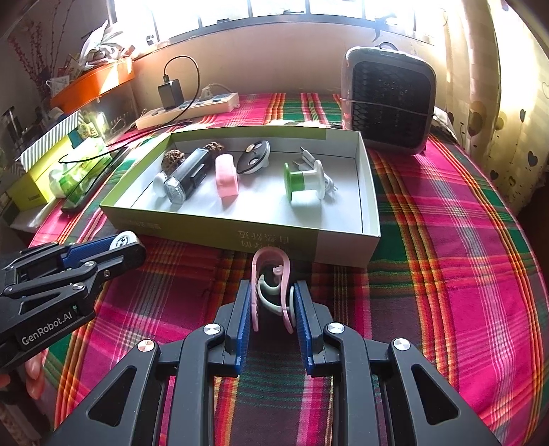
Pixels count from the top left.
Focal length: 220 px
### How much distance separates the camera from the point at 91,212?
0.219 m.

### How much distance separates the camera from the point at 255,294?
0.111 m.

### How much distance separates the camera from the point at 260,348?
0.112 m.

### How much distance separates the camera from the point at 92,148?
0.296 m.

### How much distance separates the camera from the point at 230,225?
0.136 m.

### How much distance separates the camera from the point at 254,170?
0.211 m.

